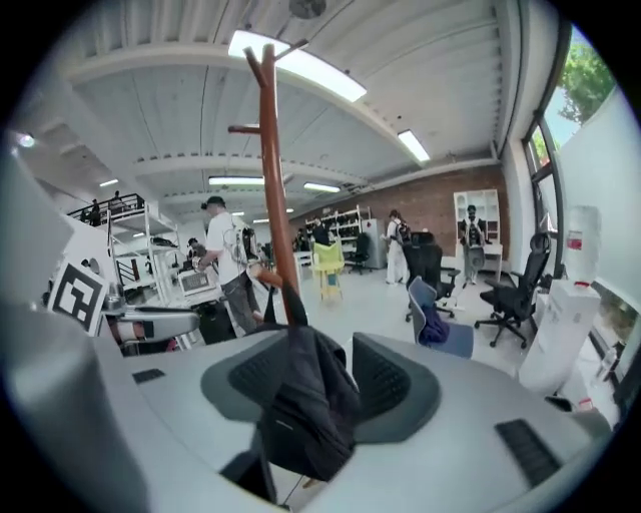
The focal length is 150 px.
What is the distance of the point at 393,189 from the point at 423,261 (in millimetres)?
3502

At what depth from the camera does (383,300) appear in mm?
2606

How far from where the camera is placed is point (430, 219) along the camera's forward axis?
3.530 meters

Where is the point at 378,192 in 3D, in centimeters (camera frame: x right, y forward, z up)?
(181.7, 453.4, 208.0)

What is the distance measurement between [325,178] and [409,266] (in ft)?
11.854

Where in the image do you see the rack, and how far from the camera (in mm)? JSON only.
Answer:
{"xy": [273, 179], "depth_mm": 213}

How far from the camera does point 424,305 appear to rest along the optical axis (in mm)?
1052

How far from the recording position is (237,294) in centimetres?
140.4

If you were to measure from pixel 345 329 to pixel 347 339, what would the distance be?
0.210 metres

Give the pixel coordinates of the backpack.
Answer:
(305, 402)

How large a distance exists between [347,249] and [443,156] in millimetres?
4119

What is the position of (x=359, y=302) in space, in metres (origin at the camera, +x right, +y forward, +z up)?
(0.677, 2.669, -0.835)

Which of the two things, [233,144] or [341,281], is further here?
[341,281]

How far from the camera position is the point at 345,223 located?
5.306 m

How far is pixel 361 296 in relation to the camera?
2.912 metres

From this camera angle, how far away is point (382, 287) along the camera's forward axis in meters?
3.208

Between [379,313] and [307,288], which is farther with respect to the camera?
[307,288]

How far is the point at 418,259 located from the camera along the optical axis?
5.176 ft

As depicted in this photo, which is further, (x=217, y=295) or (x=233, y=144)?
(x=233, y=144)
